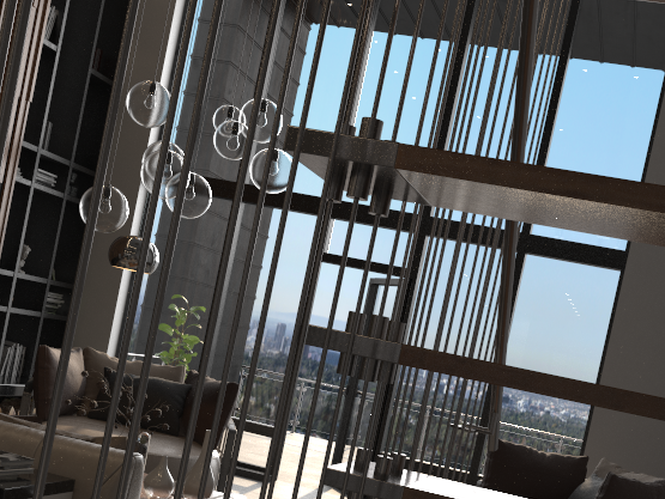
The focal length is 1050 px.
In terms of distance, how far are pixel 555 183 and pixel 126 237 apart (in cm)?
576

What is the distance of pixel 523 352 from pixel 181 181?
26.6ft

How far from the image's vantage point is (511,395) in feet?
28.5

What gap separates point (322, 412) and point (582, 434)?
5.83 m

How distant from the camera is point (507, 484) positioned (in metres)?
7.13

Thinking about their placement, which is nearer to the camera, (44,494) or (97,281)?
(44,494)

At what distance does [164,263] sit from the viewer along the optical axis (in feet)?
2.71

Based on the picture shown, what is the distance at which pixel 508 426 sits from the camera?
866cm

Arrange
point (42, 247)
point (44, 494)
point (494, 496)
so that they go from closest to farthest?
point (494, 496) < point (44, 494) < point (42, 247)

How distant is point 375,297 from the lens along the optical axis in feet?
31.9

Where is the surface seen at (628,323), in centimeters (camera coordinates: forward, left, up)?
(825, -235, -59)

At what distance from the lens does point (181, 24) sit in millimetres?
9861

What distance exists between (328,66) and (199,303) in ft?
7.82

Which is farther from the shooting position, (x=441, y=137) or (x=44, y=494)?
(x=441, y=137)

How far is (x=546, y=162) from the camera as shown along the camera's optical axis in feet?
29.2

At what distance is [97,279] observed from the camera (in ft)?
31.4

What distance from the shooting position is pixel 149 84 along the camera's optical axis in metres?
5.59

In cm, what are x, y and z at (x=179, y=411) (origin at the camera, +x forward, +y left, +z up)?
(753, 111, -117)

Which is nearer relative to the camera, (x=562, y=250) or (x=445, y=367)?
(x=445, y=367)

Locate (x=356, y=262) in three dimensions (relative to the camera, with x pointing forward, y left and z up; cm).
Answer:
(911, -21, -12)

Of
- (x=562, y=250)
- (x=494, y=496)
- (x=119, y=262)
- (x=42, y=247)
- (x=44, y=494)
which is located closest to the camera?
(x=494, y=496)

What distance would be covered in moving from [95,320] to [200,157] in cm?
175

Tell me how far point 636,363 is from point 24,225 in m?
5.04
